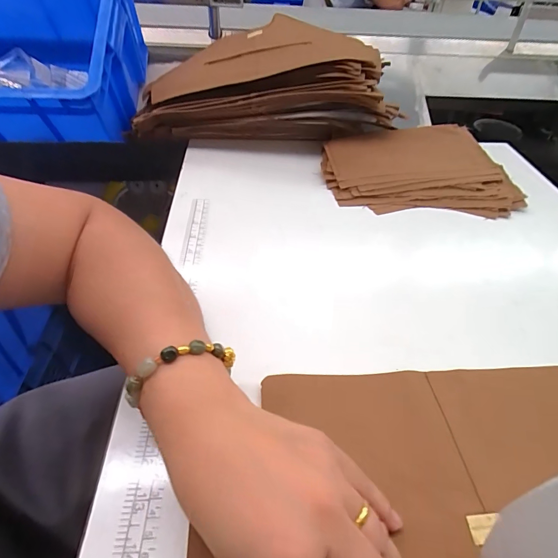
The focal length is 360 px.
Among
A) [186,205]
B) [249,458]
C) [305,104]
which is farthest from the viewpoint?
[305,104]

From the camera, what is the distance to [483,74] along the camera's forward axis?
0.844 m

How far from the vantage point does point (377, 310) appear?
510mm

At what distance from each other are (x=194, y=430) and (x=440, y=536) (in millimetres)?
162

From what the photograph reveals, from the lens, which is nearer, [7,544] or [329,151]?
[7,544]

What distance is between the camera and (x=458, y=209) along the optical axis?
18.00 inches

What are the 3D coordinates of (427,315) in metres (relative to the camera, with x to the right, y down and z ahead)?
(0.206, 0.050, 0.492)

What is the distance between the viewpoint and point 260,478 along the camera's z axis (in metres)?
0.176

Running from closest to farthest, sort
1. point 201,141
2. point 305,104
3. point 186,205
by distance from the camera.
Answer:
1. point 186,205
2. point 305,104
3. point 201,141

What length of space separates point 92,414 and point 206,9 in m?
0.814

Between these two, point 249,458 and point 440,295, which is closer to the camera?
point 249,458

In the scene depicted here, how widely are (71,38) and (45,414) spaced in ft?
2.371

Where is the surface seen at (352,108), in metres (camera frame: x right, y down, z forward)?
(0.106, -0.246, 0.505)

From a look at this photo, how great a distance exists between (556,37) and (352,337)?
950 millimetres

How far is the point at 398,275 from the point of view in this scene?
0.483 m

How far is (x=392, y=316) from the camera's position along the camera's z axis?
50.5 centimetres

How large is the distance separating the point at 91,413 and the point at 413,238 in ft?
1.370

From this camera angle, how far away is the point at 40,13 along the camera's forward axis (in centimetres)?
66.9

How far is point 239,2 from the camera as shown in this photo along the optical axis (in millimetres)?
736

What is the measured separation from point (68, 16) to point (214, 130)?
0.425 m

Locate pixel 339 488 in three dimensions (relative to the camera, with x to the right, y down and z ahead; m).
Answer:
(0.031, 0.105, 0.182)

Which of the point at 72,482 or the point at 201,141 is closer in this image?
the point at 72,482

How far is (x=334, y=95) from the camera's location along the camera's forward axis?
1.588ft
